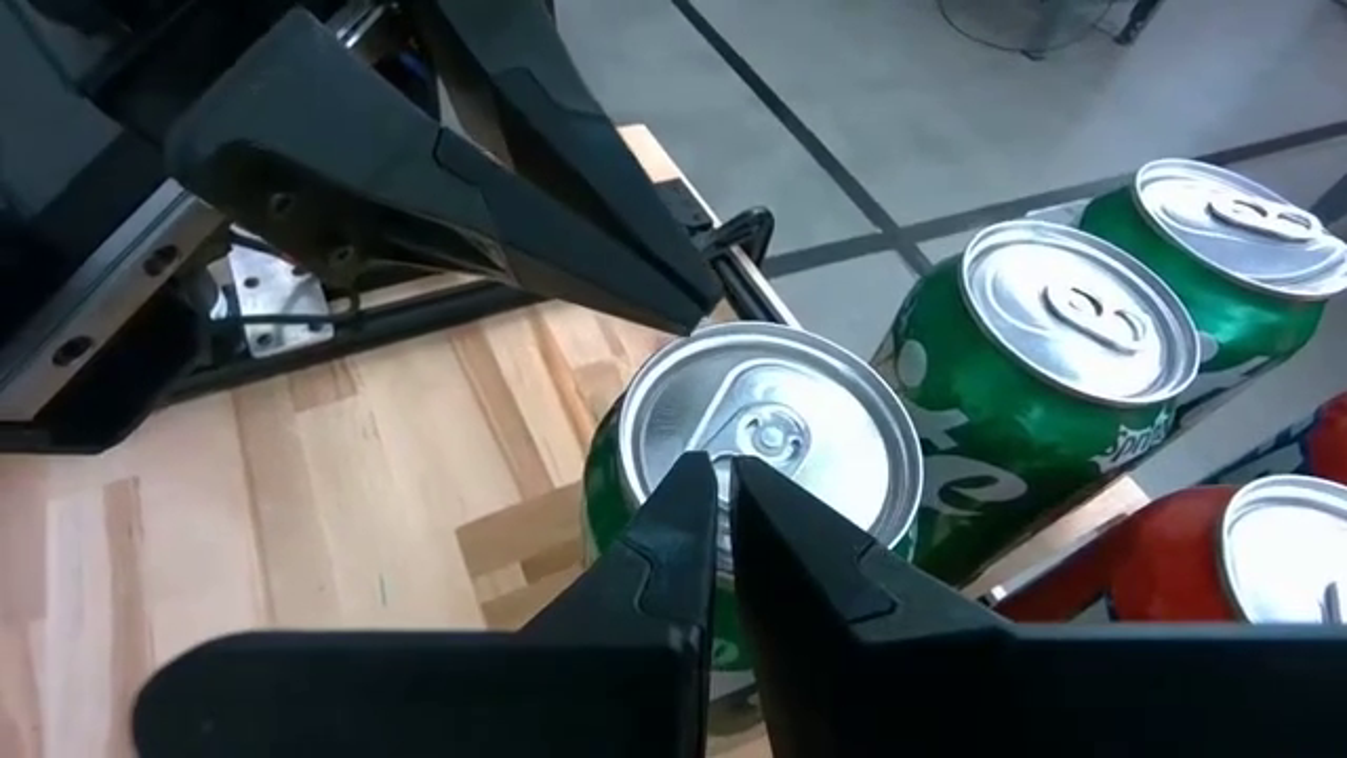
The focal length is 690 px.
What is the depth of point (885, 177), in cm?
207.2
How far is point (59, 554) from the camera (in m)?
0.364
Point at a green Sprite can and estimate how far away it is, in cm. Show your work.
Position in the image: (1036, 358)
Edge pixels: (932, 272), (1086, 485)
Apparent size = √((1086 − 932)² + (485 − 272)²) = 263 px
Physical size ≈ 5.8 cm
Distance from the camera = focal length × physical size ÷ apparent size = 690 × 5.8 ÷ 263 = 15.2 cm
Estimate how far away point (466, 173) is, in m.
0.109
